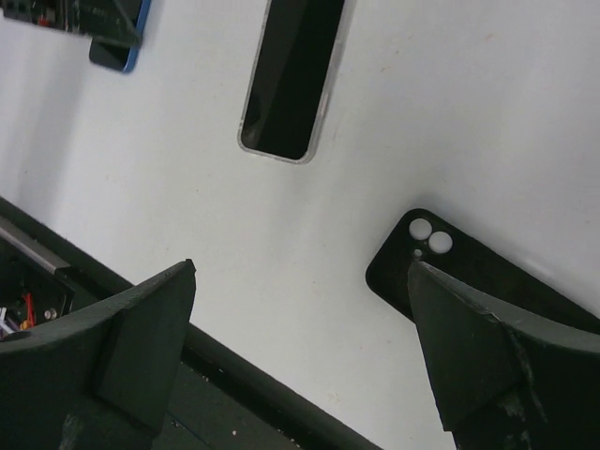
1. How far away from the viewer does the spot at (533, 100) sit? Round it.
Approx. 25cm
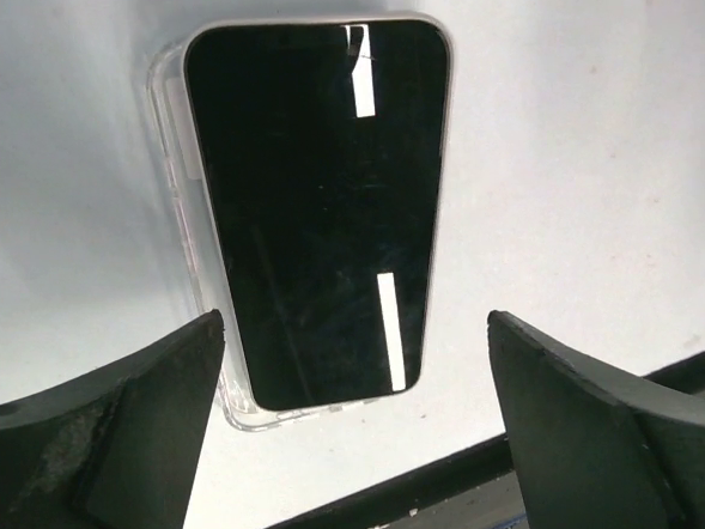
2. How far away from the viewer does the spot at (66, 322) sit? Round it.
Approx. 16cm
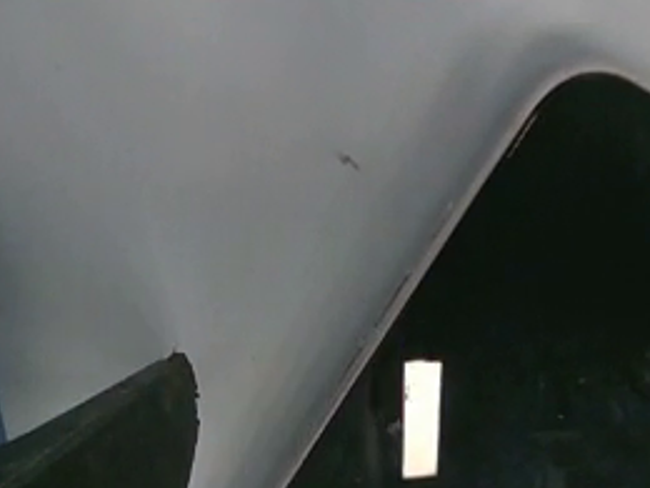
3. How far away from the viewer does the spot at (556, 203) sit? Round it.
Approx. 15cm
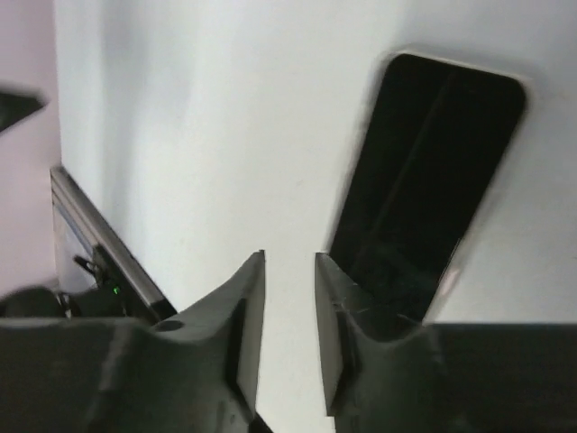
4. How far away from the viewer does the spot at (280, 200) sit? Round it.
Approx. 26cm
